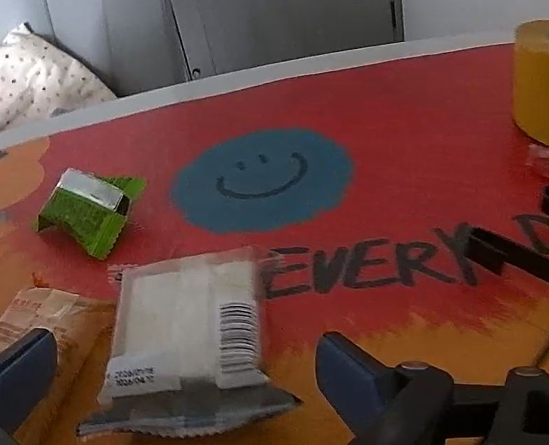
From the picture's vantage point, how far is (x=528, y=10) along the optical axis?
962mm

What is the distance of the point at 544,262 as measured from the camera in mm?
187

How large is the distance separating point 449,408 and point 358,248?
14.6 centimetres

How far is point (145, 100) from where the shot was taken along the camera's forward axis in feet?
1.265

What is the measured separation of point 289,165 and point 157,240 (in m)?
0.084

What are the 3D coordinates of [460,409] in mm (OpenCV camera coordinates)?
(35, 33, 87)

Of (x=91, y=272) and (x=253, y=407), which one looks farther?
(x=91, y=272)

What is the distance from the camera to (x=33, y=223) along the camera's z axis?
282 mm

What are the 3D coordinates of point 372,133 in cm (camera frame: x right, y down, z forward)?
(5.8, -5.1, 29.8)

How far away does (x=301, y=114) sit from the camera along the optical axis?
0.327m

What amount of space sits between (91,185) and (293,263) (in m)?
0.109

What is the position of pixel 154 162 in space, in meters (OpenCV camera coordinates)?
(-0.072, -0.036, 0.310)

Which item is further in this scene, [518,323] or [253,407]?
[518,323]

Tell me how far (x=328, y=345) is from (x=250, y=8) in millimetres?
1836

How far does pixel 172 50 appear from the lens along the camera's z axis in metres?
0.813

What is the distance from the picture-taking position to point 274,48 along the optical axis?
188.9cm

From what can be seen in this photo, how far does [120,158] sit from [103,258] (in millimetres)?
95

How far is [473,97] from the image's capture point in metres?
0.313

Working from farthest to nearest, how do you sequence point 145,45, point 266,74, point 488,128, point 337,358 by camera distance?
1. point 145,45
2. point 266,74
3. point 488,128
4. point 337,358

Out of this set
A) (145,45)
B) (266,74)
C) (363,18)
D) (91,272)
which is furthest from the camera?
(363,18)

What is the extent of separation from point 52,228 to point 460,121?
24.4cm

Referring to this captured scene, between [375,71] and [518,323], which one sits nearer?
[518,323]

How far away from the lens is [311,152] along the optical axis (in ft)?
0.959
